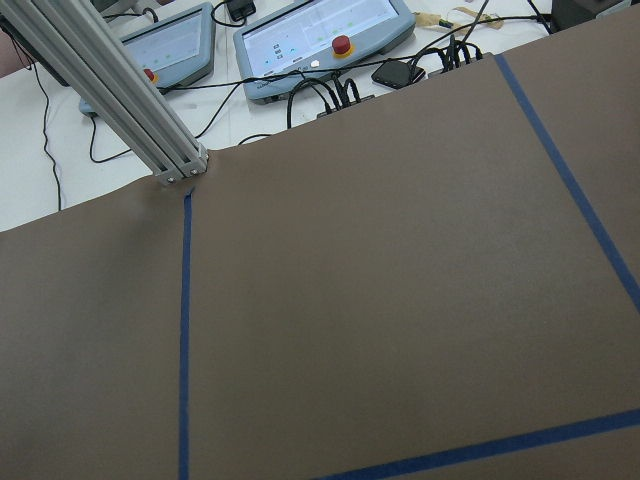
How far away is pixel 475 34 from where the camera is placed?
2.339ft

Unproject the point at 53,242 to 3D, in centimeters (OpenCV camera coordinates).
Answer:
(-35.8, 0.5, 61.7)

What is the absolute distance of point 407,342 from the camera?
396mm

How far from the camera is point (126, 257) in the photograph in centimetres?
55.8

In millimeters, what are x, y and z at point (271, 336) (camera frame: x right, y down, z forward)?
(-47, 93, 441)

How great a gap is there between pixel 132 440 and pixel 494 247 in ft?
1.24

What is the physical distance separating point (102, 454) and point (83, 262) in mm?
244

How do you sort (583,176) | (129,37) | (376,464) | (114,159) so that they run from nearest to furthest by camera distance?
(376,464) < (583,176) < (114,159) < (129,37)

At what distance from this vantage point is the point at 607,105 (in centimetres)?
45.4

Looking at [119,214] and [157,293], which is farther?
[119,214]

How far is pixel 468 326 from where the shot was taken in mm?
387

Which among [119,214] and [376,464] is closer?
[376,464]

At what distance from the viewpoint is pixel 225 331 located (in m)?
0.46

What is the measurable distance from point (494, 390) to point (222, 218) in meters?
0.34

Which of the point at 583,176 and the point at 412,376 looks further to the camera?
the point at 583,176

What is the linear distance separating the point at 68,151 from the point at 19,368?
0.54 meters

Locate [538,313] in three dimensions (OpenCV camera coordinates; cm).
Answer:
(17.6, 6.1, 37.4)

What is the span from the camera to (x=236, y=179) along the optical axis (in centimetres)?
56.6

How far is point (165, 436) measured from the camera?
0.42 metres

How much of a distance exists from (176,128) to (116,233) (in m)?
0.16

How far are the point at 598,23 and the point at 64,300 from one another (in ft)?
2.27

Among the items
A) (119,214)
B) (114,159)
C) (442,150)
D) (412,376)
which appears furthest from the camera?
(114,159)

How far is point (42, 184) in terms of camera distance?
2.916 feet
